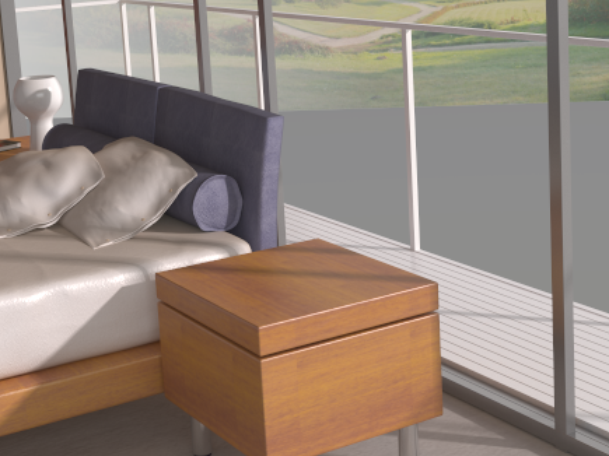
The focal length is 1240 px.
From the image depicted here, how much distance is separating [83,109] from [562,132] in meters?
2.53

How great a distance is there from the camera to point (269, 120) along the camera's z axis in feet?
13.0

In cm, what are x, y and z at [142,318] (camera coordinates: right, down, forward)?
(-49, 27, 376)

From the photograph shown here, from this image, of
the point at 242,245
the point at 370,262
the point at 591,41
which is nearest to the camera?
the point at 370,262

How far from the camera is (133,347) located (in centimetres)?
380

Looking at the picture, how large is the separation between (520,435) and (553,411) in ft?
0.41

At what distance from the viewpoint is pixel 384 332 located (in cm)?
334

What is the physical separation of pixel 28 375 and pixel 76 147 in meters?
1.10

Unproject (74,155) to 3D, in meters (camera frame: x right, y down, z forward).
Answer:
(-0.80, -0.25, 4.35)

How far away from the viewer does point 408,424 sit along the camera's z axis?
3.44 metres

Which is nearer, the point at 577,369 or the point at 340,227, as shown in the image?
the point at 577,369

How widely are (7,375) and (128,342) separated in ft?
1.20

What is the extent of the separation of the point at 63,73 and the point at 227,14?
3.62 metres

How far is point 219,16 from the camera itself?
2435cm

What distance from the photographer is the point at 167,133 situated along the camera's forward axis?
4.58 metres

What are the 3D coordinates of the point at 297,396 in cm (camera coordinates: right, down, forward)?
(-2, 43, 323)

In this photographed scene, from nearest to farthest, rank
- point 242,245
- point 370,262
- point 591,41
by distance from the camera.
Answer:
point 370,262, point 242,245, point 591,41

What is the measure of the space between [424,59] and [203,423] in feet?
68.7

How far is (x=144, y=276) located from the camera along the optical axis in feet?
12.3

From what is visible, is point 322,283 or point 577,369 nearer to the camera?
point 322,283

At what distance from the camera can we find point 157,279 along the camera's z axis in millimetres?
3642

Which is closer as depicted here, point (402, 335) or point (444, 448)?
point (402, 335)

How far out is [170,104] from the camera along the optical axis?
15.0 feet
